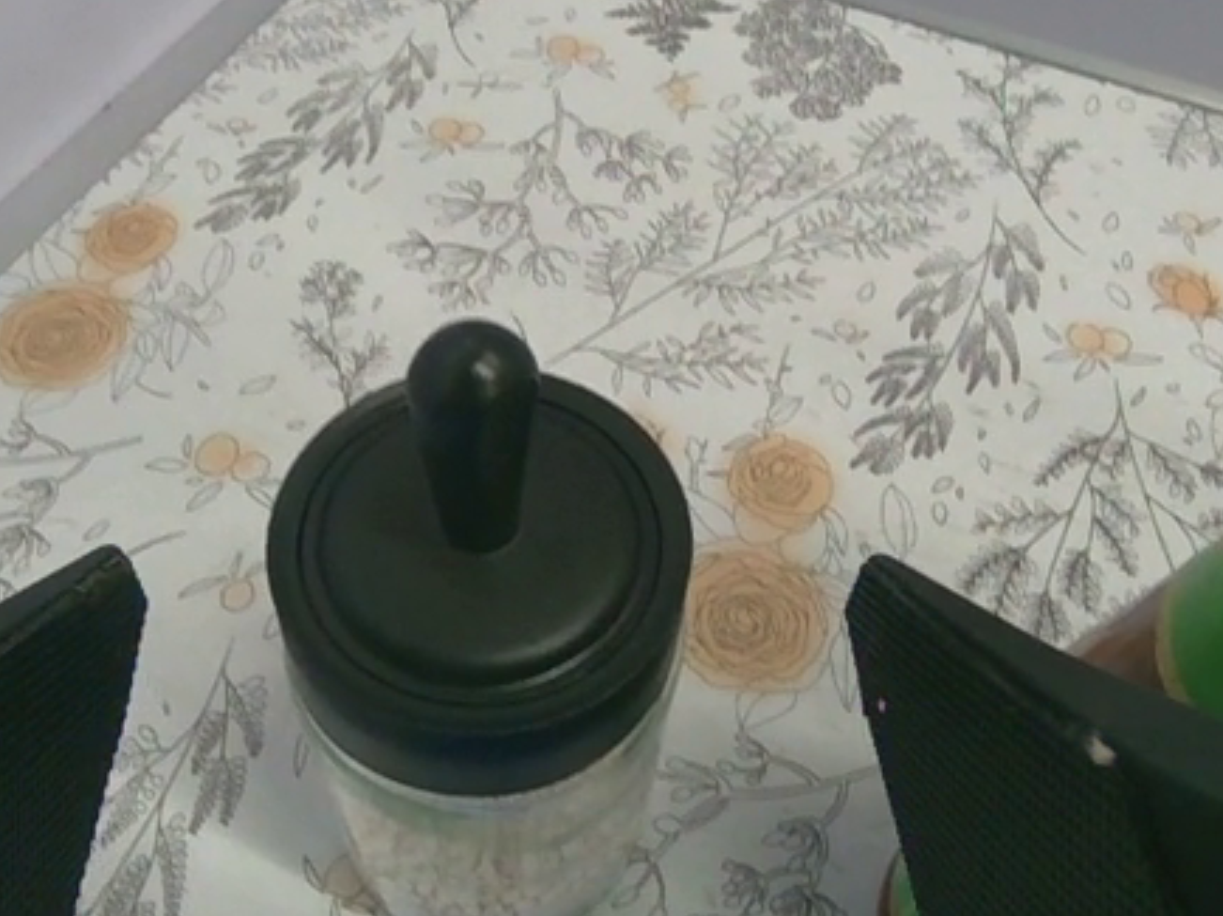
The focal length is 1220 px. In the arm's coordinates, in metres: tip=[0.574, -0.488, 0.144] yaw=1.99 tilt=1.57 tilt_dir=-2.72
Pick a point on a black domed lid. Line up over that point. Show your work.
Black domed lid: pixel (480, 522)
Where the gripper would land: (500, 643)
Offset right in the image ~ -0.003 m
Offset up in the image ~ 0.013 m
Image right, in the arm's axes = (cos(yaw), sin(yaw)) = (cos(1.99), sin(1.99)) = (-0.407, 0.913)
Image up, in the arm's axes = (-sin(yaw), cos(yaw)) = (-0.913, -0.407)
Move = offset right * image right + offset up * image up = -0.003 * (-0.407, 0.913) + 0.013 * (-0.913, -0.407) = (-0.011, -0.008) m
Target = tip + move = (0.574, -0.488) + (-0.011, -0.008) = (0.563, -0.496) m
Distance to move = sqrt((-0.011)**2 + (-0.008)**2) = 0.014 m
Lined up to begin with (within 0.02 m)? 0.014 < 0.02, so yes
